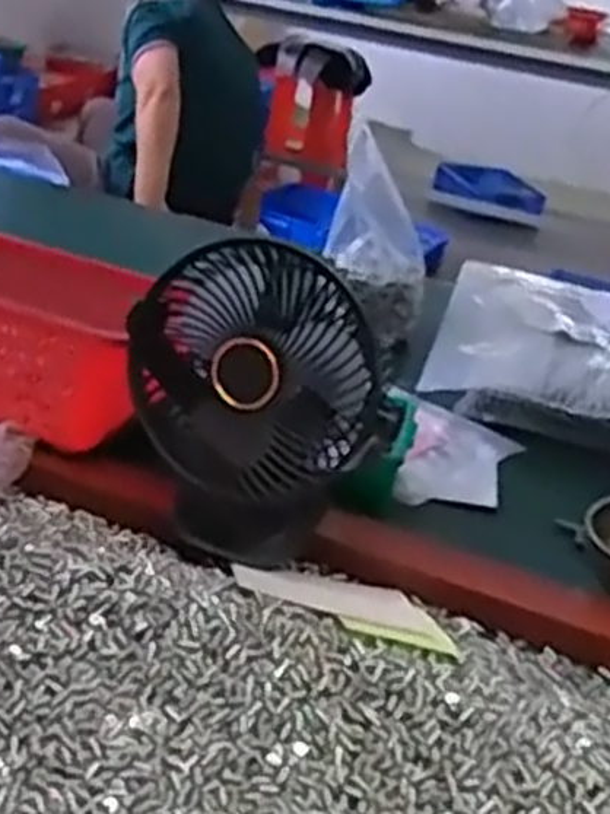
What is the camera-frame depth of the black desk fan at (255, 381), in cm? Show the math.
Edge pixels: (253, 235), (253, 566)
Real size parallel to the image plane ≈ 19.4 cm
Apparent size = 566 - 235 = 331 px
Focal length ≈ 1130 px
Depth = focal length * real size / apparent size = 1130 * 19.4 / 331 = 66.2 cm
